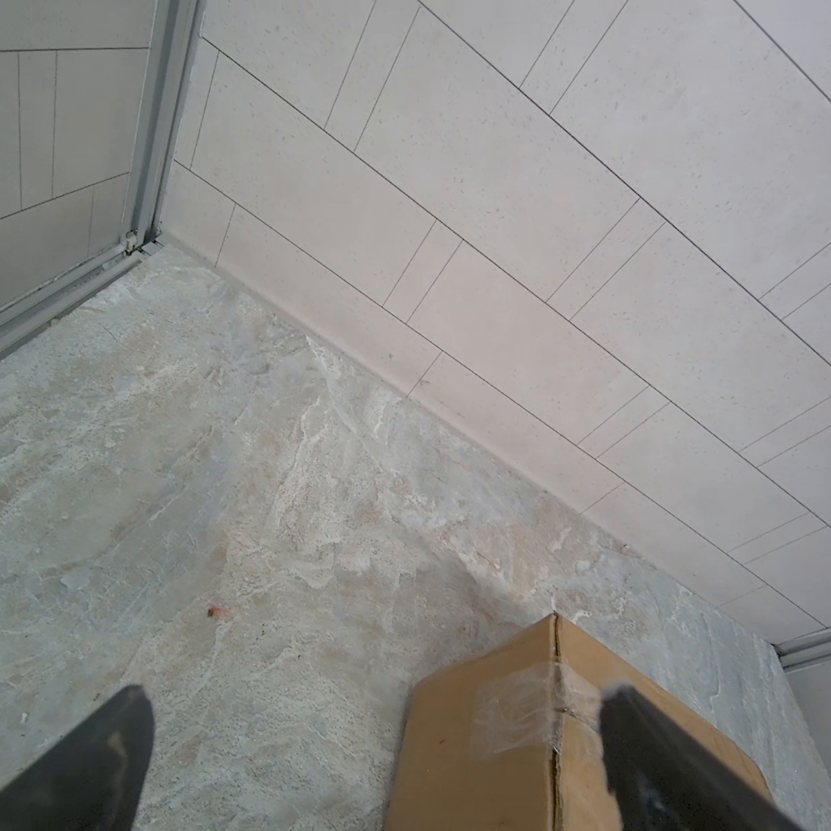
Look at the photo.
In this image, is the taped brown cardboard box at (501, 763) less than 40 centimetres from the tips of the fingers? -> Yes
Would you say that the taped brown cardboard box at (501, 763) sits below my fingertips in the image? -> Yes
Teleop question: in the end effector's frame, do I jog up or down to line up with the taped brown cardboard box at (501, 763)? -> Down
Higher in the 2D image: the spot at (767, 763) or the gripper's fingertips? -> The gripper's fingertips
